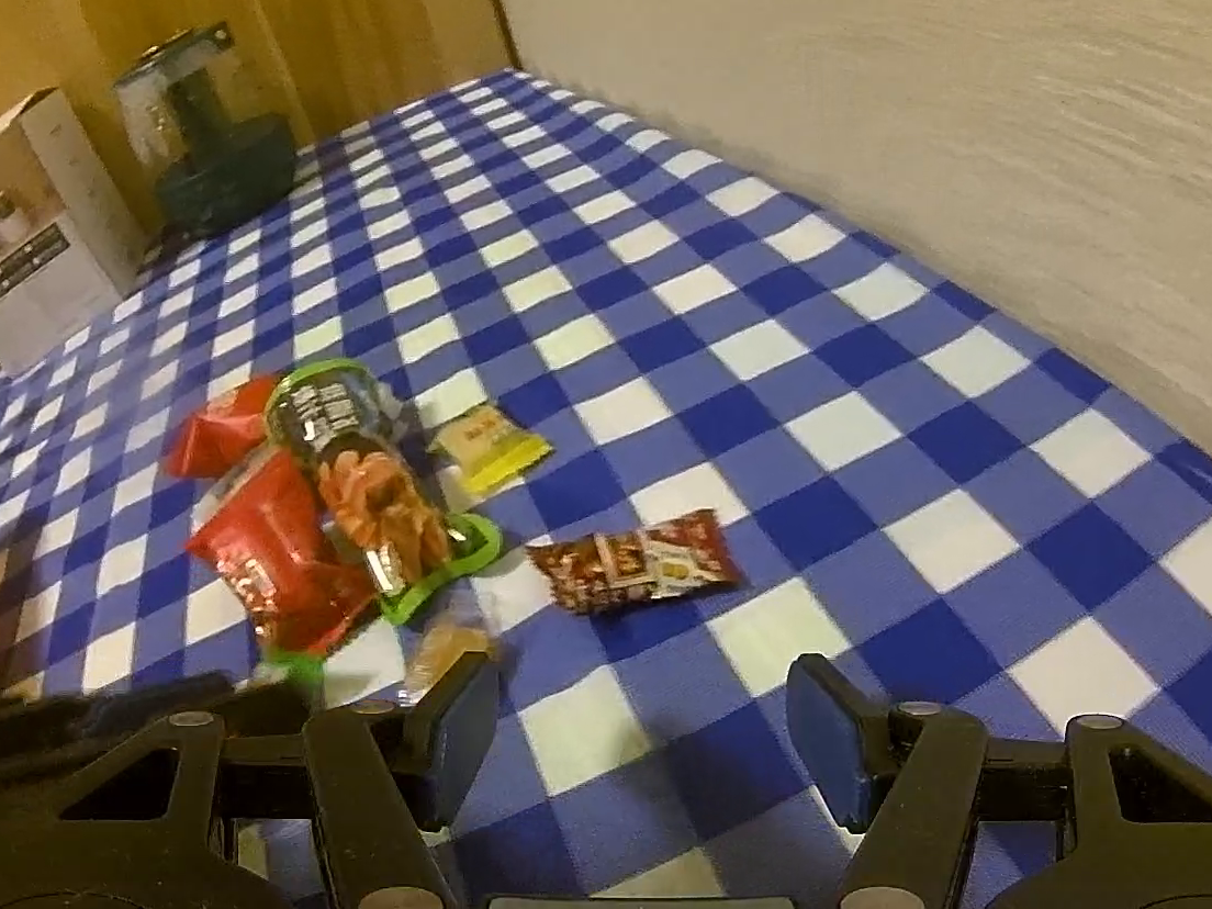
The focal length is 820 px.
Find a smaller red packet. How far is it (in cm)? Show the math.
Position in the image: (675, 559)
Endpoints: (550, 584), (726, 545)
Span in the image = √((726 − 550)² + (584 − 545)²) = 180 px
Actual span ≈ 5.0 cm
Depth = focal length × actual span / span in the image = 820 × 5.0 / 180 = 22.8 cm
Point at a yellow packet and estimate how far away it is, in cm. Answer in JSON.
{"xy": [492, 450], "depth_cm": 27.8}
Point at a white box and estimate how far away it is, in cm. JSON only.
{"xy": [23, 222], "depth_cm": 47.7}
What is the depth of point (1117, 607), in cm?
18.1
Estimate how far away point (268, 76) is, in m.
0.63
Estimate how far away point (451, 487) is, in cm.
28.3
